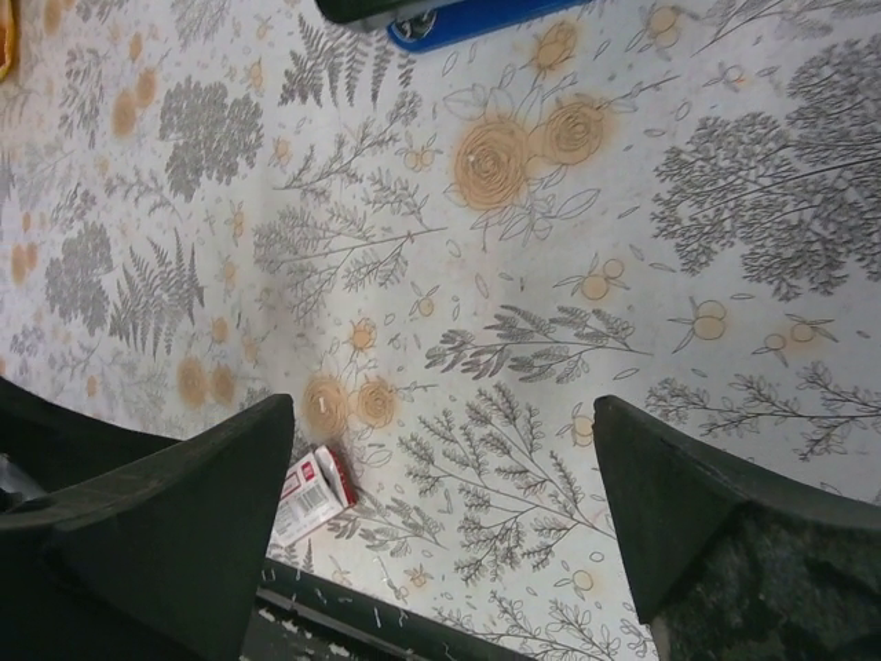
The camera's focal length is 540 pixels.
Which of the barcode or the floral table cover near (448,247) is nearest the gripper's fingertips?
the floral table cover
